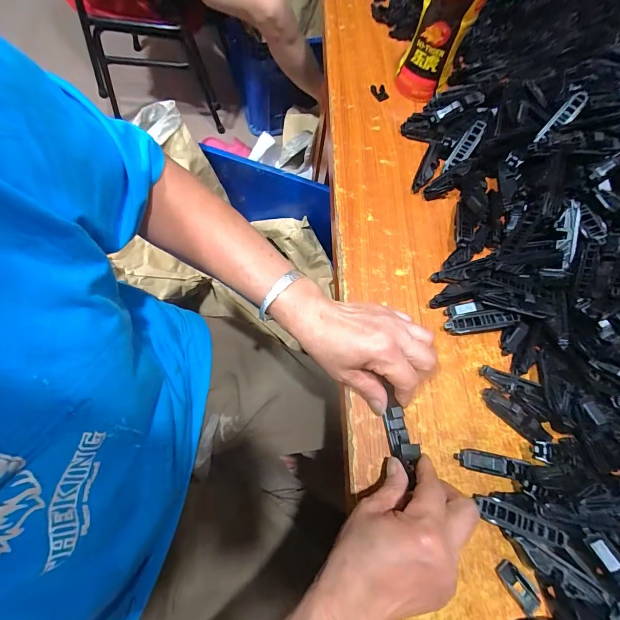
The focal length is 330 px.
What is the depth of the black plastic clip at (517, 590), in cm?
29.0
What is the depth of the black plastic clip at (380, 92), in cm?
46.7
